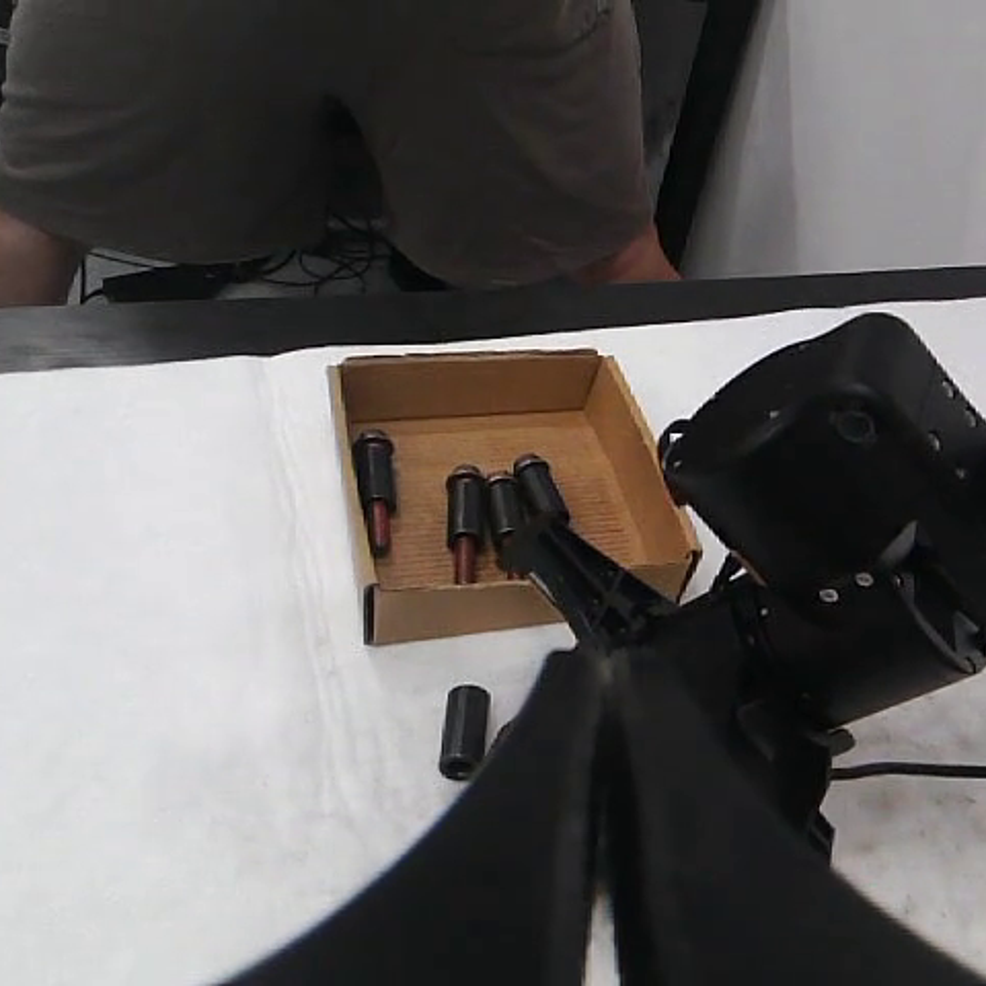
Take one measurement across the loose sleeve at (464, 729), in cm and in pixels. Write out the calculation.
True size ≈ 3.6 cm
Opposite edges: (459, 778), (470, 684)
Apparent size = √((470 − 459)² + (778 − 684)²) = 95 px
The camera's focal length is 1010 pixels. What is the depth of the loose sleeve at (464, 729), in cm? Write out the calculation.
Depth = focal length × true size / apparent size = 1010 × 3.6 / 95 = 38.3 cm
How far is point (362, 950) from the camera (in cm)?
6.1
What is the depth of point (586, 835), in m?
0.079
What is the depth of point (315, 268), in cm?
192.8
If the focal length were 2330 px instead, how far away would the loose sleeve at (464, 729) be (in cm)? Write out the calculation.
Depth = focal length × true size / apparent size = 2330 × 3.6 / 95 = 88.3 cm
